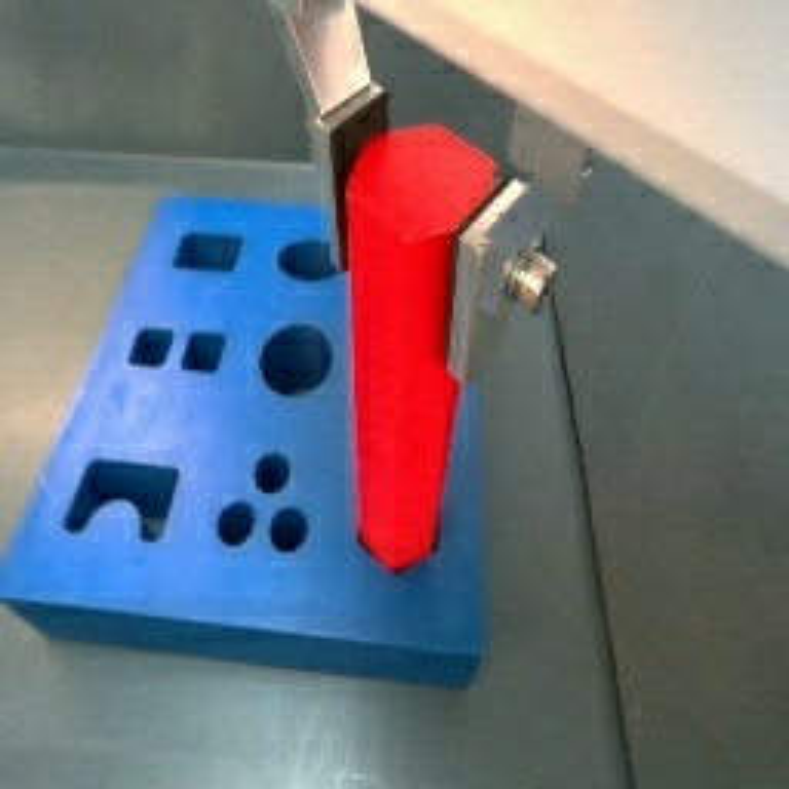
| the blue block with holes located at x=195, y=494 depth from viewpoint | 24.6 centimetres |
